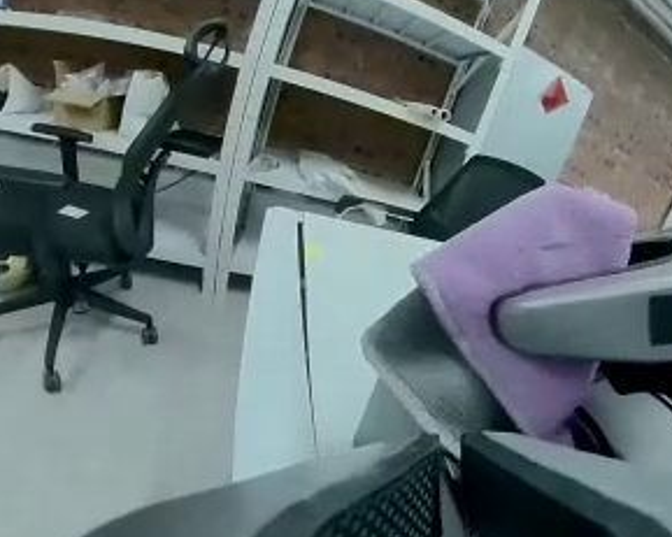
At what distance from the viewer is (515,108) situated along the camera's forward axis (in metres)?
1.428

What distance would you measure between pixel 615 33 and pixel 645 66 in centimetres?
43.7

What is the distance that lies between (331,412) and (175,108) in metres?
1.015

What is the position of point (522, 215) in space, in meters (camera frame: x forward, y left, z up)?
(0.138, -0.080, 0.024)

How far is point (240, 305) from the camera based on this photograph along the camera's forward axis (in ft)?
5.568

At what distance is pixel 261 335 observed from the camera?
0.292m

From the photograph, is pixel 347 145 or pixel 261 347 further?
pixel 347 145

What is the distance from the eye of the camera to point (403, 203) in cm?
169.8

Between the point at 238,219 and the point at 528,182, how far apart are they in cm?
150.3

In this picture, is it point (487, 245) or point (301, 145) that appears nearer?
point (487, 245)

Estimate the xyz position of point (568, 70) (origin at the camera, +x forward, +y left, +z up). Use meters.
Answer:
(1.880, -1.528, 1.418)

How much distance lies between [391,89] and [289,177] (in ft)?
3.011

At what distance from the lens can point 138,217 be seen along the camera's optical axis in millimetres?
1155

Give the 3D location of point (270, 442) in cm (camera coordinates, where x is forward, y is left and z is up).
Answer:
(20.7, 4.3, -10.3)

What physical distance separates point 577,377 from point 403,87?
2.121 m

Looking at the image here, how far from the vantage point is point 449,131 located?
1428mm

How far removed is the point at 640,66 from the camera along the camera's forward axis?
71.79 inches

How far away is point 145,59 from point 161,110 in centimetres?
114.0

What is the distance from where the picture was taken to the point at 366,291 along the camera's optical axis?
39.9 cm

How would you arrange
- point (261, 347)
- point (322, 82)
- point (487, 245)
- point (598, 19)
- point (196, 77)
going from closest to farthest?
point (487, 245), point (261, 347), point (196, 77), point (322, 82), point (598, 19)

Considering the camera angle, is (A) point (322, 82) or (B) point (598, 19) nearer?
(A) point (322, 82)

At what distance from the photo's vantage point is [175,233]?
1765 millimetres

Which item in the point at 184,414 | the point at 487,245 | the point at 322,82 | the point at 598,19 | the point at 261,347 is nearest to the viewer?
the point at 487,245
